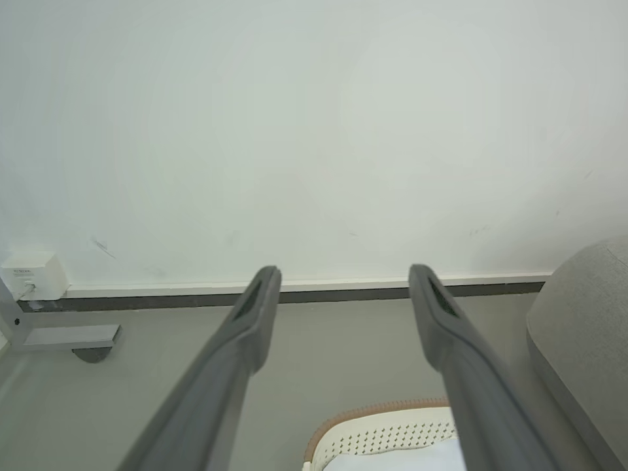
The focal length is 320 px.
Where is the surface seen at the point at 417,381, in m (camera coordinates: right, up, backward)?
(0.212, -0.299, -0.624)

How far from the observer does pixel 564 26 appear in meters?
0.513

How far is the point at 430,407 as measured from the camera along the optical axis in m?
0.438

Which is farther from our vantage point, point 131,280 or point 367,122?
point 131,280

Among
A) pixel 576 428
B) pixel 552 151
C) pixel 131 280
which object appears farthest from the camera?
pixel 131 280

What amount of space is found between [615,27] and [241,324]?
80.3cm

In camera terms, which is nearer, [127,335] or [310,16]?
[310,16]

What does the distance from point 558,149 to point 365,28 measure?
0.472m

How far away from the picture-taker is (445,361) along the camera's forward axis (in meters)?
0.077

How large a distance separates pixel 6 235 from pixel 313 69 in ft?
2.291

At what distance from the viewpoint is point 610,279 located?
441 millimetres

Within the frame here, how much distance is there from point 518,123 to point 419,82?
0.225 meters

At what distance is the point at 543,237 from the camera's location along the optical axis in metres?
0.749

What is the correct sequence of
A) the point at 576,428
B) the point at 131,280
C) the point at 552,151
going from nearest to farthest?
the point at 576,428
the point at 552,151
the point at 131,280

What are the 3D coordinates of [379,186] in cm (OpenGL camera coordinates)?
(13.8, 10.1, -65.7)

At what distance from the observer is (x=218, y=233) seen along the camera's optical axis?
0.696 m

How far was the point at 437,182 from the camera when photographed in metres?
0.658

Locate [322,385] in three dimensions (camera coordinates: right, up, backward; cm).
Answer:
(1.8, -29.8, -61.7)

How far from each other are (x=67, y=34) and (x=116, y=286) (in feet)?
1.631

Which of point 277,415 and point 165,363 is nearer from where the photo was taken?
point 277,415

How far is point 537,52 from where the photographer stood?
1.752 feet

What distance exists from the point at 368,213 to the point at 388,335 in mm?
290

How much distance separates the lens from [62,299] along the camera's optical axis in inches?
28.99
